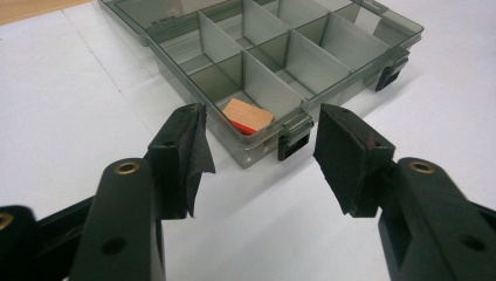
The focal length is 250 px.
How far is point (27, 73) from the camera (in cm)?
22.0
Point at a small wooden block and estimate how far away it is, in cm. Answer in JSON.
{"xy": [250, 118], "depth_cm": 18.3}
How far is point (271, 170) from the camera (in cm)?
17.9
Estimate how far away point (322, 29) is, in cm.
23.0
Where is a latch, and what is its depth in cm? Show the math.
Position in the image: (295, 135)
Edge pixels: (278, 146), (312, 121)
Apparent span = √((312 - 278)² + (146 - 121)²) = 42 px
Real span ≈ 2.8 cm
Distance from the camera = focal length × real span / apparent span = 250 × 2.8 / 42 = 16.7 cm
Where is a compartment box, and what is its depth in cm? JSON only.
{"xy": [284, 55], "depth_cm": 22.2}
